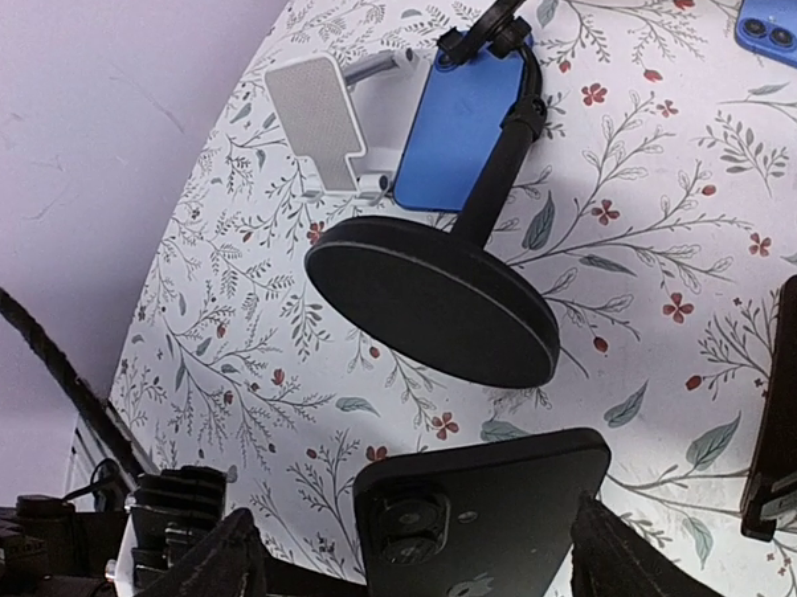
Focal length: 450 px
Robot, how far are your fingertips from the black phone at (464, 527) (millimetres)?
23 mm

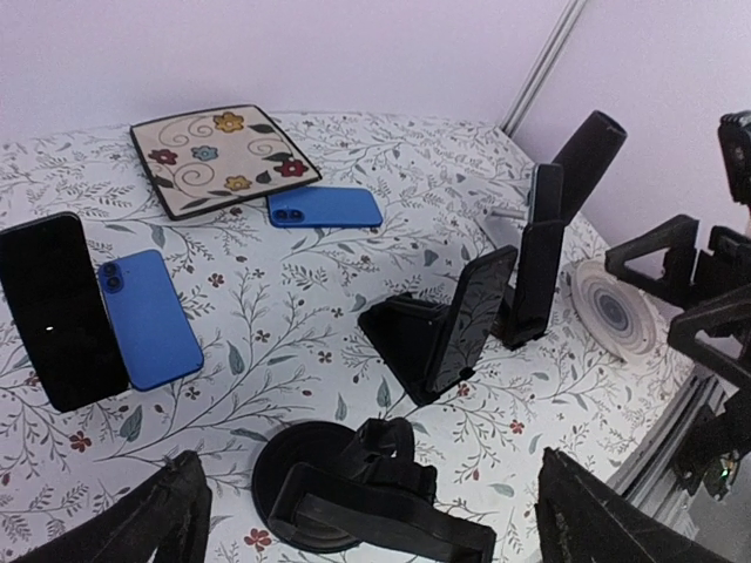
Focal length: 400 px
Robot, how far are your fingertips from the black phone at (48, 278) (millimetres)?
258 mm

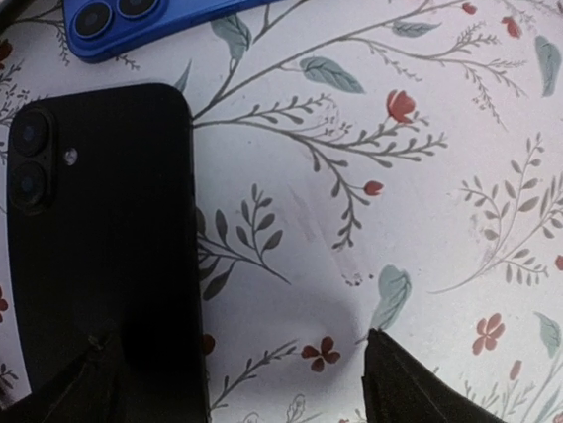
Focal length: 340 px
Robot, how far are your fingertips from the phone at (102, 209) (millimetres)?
62 mm

